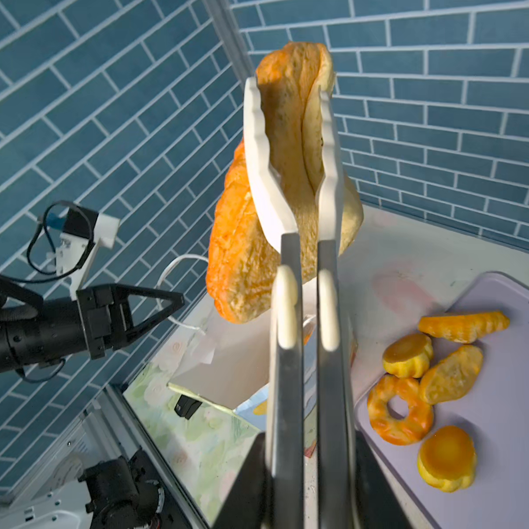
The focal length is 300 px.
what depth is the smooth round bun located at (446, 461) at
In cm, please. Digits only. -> 41.3
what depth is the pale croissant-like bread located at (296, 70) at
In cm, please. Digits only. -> 15.3
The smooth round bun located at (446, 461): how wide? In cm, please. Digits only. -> 8.4
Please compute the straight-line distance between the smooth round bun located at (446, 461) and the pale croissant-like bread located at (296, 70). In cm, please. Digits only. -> 47.1
